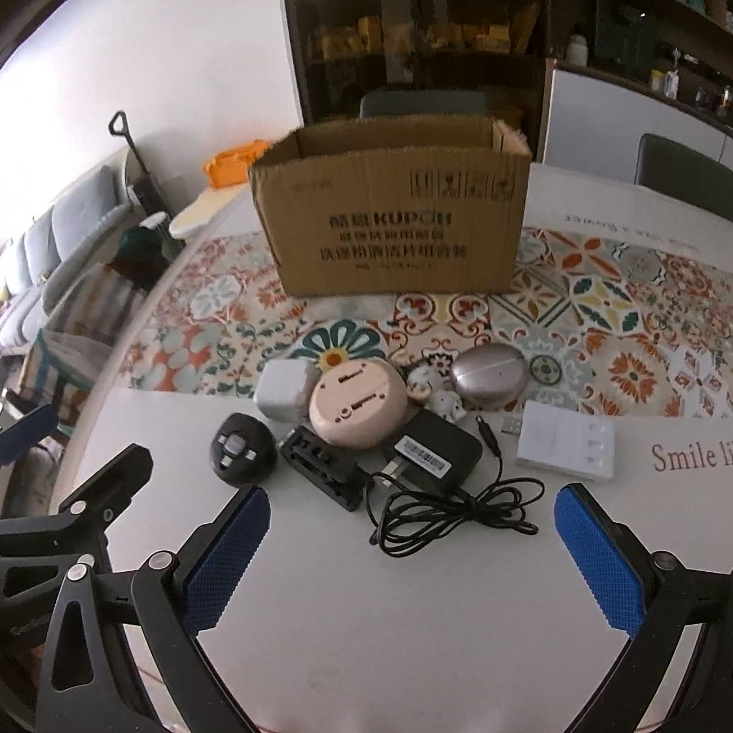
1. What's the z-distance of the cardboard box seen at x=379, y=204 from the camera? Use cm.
25.3 cm
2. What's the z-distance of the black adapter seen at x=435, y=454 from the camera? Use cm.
21.2 cm
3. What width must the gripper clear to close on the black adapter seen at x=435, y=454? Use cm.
5.4 cm
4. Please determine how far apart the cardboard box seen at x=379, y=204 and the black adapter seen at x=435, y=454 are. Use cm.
19.8 cm
